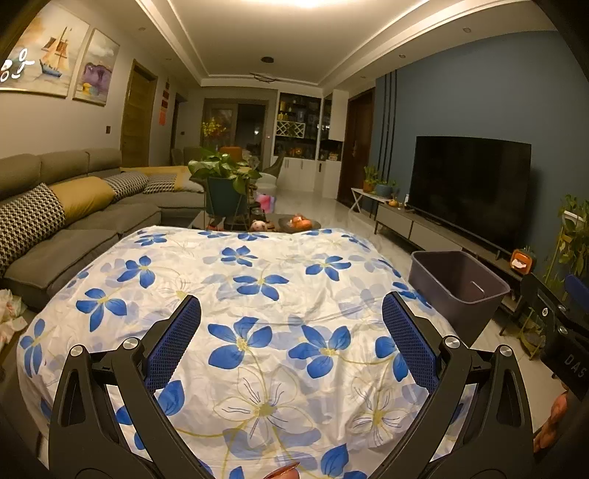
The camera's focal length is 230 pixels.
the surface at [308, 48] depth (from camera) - 2.63 meters
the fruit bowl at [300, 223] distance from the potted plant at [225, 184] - 0.46 meters
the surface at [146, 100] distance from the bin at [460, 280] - 4.09 meters
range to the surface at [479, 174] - 1.35 meters
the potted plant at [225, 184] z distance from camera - 0.79 meters
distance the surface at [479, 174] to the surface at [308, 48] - 3.05 meters
